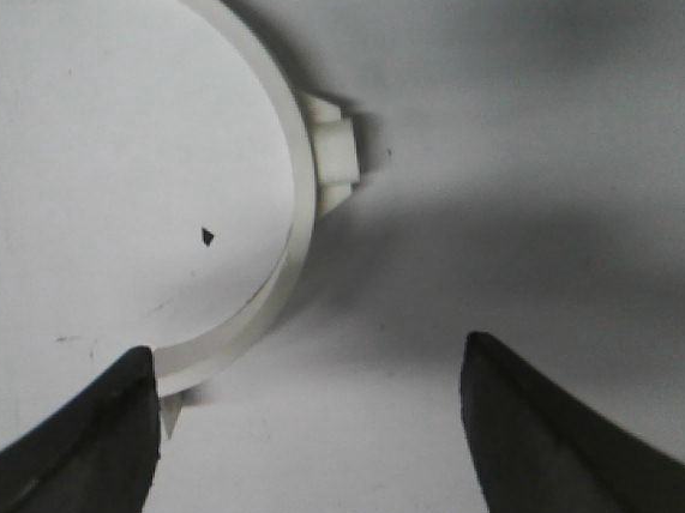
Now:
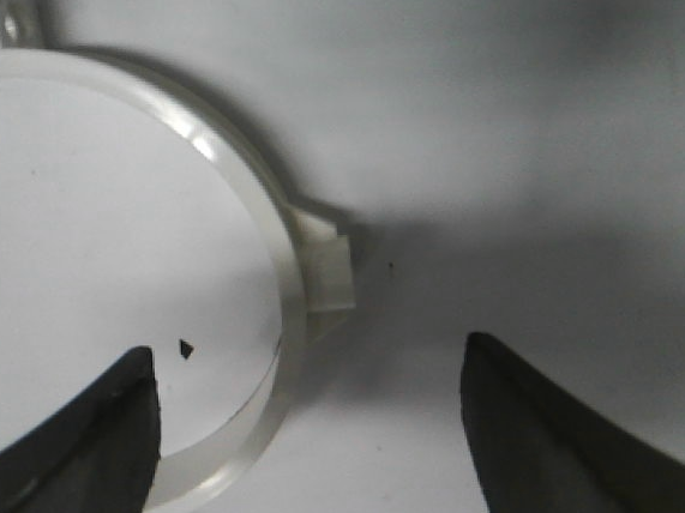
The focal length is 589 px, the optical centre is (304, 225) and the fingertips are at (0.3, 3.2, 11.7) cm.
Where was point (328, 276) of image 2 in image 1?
[334, 151]
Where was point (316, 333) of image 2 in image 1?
[322, 208]
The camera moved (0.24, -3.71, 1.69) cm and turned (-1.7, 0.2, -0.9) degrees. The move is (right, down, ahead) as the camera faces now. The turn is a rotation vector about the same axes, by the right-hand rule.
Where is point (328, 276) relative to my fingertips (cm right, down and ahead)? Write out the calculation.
In image 1: (334, 151)
Lens distortion: small
Corrected for the turn = (334, 151) rotated by (1.7, -0.2, 0.9) degrees = (333, 134)
Parallax in y = 134 − 276 = -142 px
Pixels from centre = 134 − 225 = -91 px
Depth = (focal length × move down − pixels from centre × move ahead) ÷ parallax = (589 × (-3.71) − (-91) × 1.69) ÷ (-142) = (-2185.19 − (-153.79)) ÷ (-142) = -2031.4 ÷ (-142) = 14.3 cm
Right of the camera = (x − centre x) × depth ÷ focal length = (328 − 304) × 14.3 ÷ 589 = 0.6 cm
Down from the camera = (y − centre y) × depth ÷ focal length = (276 − 225) × 14.3 ÷ 589 = 1.2 cm
From the fingertips = (right, down, depth) − fingertips = (0.6, 1.2, 14.3) − (0.3, 3.2, 11.7) = (0.3, -2.0, 2.6) cm
Between the fingers? no
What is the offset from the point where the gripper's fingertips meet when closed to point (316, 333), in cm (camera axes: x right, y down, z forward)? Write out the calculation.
In image 1: (322, 208)
Lens distortion: small
Corrected for the turn = (322, 208) rotated by (1.7, -0.2, 0.9) degrees = (320, 191)
Parallax in y = 191 − 333 = -142 px
Pixels from centre = 191 − 225 = -34 px
Depth = (focal length × move down − pixels from centre × move ahead) ÷ parallax = (589 × (-3.71) − (-34) × 1.69) ÷ (-142) = (-2185.19 − (-57.46)) ÷ (-142) = -2127.73 ÷ (-142) = 15.0 cm
Right of the camera = (x − centre x) × depth ÷ focal length = (316 − 304) × 15.0 ÷ 589 = 0.3 cm
Down from the camera = (y − centre y) × depth ÷ focal length = (333 − 225) × 15.0 ÷ 589 = 2.8 cm
From the fingertips = (right, down, depth) − fingertips = (0.3, 2.8, 15.0) − (0.3, 3.2, 11.7) = (0.0, -0.4, 3.3) cm
Between the fingers? no
